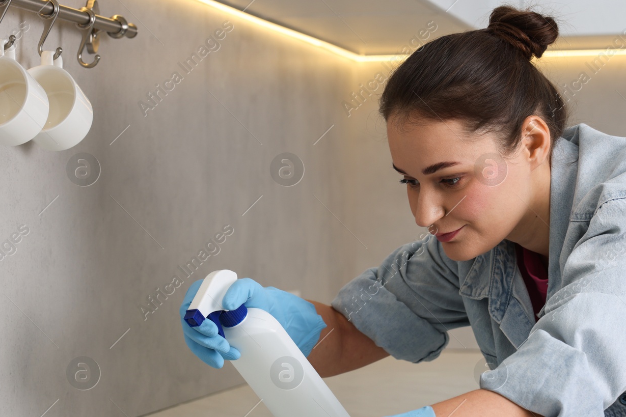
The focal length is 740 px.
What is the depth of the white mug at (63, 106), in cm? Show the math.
Opposite edges: (56, 49), (65, 149)
Actual span ≈ 12.6 cm
Span in the image = sqrt((65 - 56)^2 + (149 - 49)^2) = 100 px
Depth = focal length * actual span / span in the image = 740 * 12.6 / 100 = 93.2 cm
